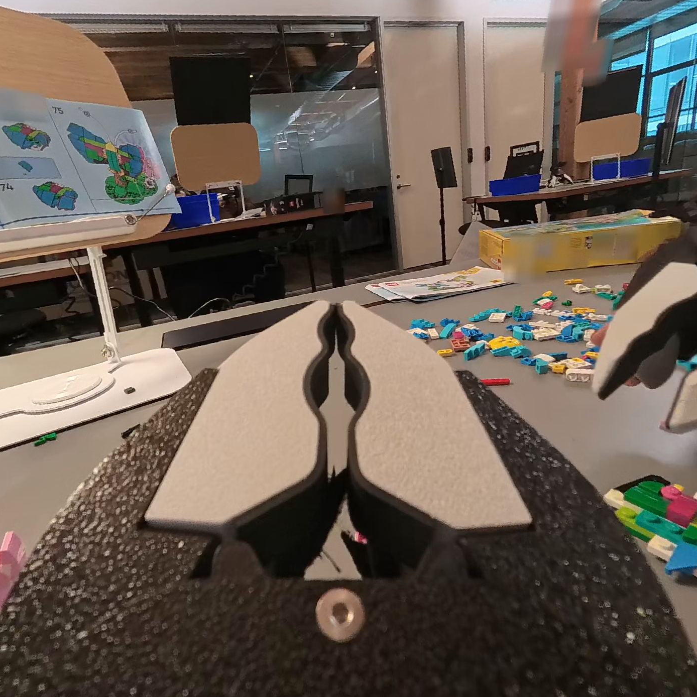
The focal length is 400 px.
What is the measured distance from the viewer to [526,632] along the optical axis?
0.050m

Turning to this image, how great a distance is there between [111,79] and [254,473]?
56.0cm

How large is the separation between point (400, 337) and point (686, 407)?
15.7 centimetres

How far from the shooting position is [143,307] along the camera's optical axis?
1.935 metres

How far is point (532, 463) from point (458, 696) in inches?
1.61

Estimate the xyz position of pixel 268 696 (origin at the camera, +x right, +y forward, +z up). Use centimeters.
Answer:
(-0.9, 4.4, -3.7)

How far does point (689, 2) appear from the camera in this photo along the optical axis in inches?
164.04

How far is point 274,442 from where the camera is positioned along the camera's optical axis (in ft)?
0.253

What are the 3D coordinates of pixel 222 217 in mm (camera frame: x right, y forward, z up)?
(-582, 1803, 603)

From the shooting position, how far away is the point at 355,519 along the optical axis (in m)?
0.079

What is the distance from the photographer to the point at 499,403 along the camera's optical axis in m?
0.089

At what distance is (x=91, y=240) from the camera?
396mm

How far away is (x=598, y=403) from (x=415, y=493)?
10.91 inches

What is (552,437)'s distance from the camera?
0.262m

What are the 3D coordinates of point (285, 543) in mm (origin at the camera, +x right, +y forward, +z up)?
(-12, 74, -35)

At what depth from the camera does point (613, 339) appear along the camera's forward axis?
8.91 inches
